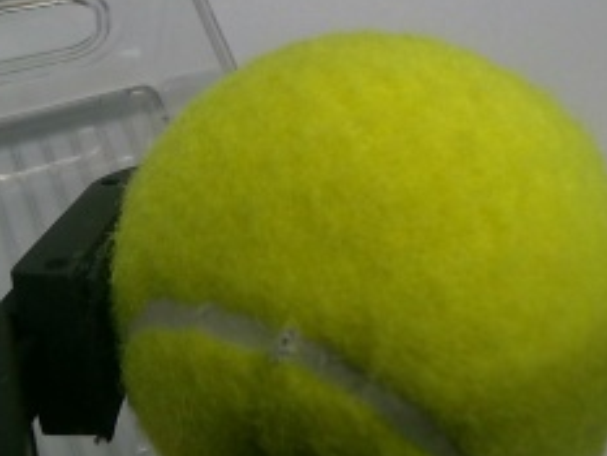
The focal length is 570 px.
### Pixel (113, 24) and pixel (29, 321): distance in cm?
around 14.4 centimeters

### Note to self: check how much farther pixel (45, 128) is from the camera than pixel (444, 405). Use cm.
around 15.8 centimeters

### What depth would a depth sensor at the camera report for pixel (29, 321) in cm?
around 7.0 centimeters

